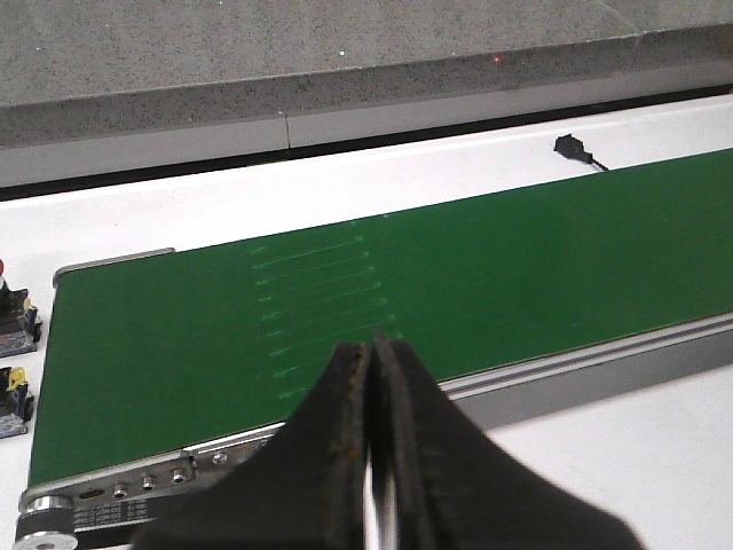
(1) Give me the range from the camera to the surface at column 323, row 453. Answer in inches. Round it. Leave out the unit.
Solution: 3
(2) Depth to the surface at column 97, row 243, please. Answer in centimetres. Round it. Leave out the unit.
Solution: 50
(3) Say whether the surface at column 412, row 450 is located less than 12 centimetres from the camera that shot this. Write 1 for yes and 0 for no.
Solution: 1
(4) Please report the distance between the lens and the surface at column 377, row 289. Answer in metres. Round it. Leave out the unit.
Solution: 0.37
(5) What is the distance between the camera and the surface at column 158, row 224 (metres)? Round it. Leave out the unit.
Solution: 0.51
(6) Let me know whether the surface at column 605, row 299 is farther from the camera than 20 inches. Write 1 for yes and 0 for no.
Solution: 0
